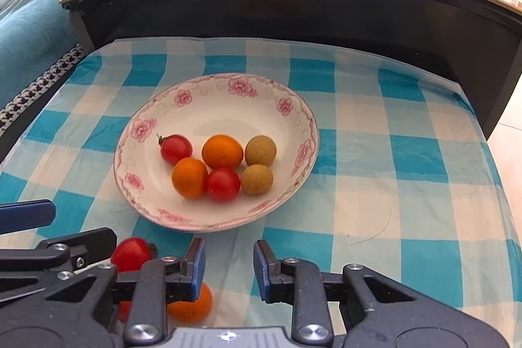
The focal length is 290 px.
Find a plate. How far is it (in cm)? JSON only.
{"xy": [239, 105], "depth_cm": 29.6}
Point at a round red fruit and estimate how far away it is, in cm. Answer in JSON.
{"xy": [221, 184], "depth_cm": 22.2}
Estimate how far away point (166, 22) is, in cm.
33.5
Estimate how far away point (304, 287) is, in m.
0.078
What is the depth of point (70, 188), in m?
0.278
